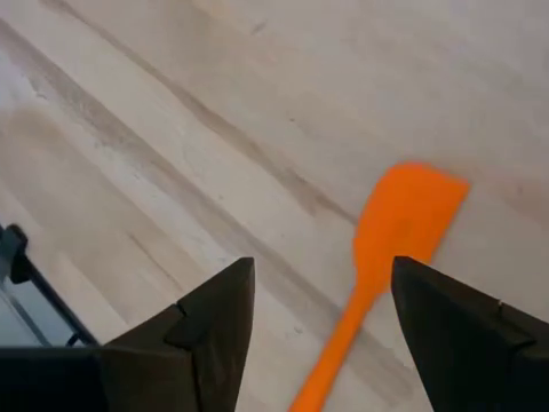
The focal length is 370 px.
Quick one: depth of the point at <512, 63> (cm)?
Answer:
I'd estimate 15.1 cm.
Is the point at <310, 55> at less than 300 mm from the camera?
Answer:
yep
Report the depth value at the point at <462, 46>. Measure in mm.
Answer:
Estimated at 159 mm.
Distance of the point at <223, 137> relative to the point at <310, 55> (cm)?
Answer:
Close to 7.1 cm.
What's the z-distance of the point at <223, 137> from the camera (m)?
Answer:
0.228 m from the camera.
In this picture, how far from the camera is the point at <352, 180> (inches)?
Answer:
7.6 in, roughly.
